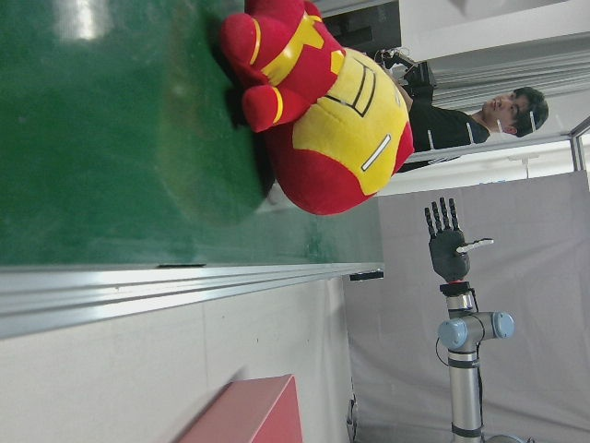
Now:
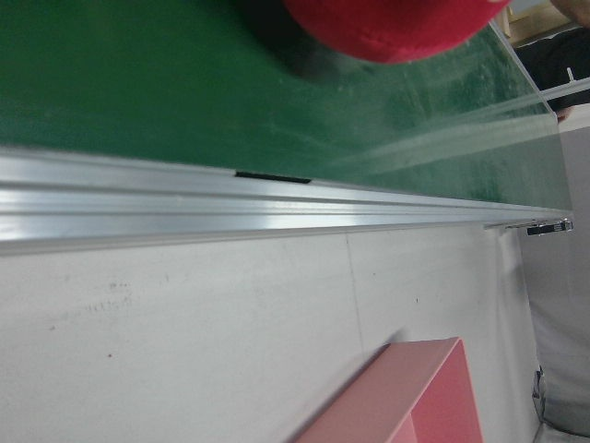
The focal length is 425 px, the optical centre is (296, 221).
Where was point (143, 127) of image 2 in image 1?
[105, 241]
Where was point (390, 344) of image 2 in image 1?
[232, 383]
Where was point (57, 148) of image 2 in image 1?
[56, 263]
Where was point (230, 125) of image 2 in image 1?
[157, 231]
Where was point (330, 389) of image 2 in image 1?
[176, 430]
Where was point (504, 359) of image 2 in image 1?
[326, 390]
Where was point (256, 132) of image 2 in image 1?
[173, 233]
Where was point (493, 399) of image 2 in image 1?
[315, 427]
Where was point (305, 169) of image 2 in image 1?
[202, 256]
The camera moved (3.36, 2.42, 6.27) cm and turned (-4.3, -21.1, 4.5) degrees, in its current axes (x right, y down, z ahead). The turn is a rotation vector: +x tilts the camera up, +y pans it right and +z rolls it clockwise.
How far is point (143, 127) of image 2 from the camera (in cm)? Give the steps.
Same point in image 1: (105, 241)
Lens distortion: small
Without the rotation = (105, 241) rotated by (4.3, 21.1, -4.5) degrees = (274, 216)
Shift in x = 274 - 143 = 131 px
Pixels from centre = 274 - 296 = -22 px
Depth = (focal length × move right - pixels from centre × move ahead) / shift = (425 × 3.36 - (-22) × 6.27) / 131 = (1428 - (-137.94)) / 131 = 1565.94 / 131 = 12.0 cm
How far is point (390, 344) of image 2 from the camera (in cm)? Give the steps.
Same point in image 1: (232, 383)
Lens distortion: small
Without the rotation = (232, 383) rotated by (4.3, 21.1, -4.5) degrees = (402, 348)
Shift in x = 402 - 390 = 12 px
Pixels from centre = 402 - 296 = 106 px
Depth = (focal length × move right - pixels from centre × move ahead) / shift = (425 × 3.36 - 106 × 6.27) / 12 = (1428 - 664.62) / 12 = 763.38 / 12 = 63.6 cm
